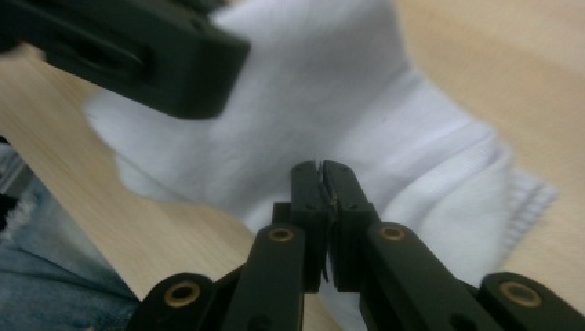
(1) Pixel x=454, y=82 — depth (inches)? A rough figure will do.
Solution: 5 in
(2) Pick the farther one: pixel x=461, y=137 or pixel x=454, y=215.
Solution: Pixel x=461, y=137
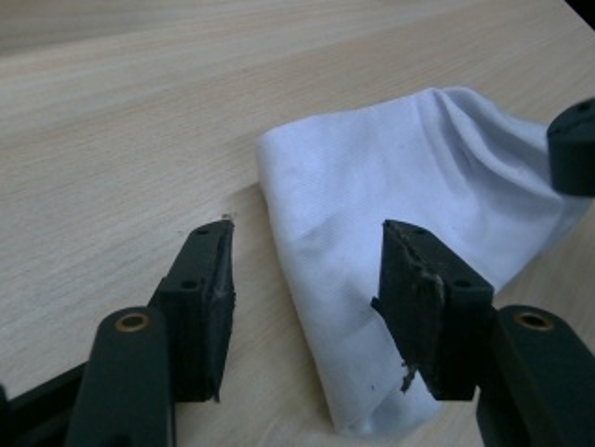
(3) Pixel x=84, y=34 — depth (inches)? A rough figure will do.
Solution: 5 in
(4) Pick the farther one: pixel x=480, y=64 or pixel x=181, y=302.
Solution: Pixel x=480, y=64
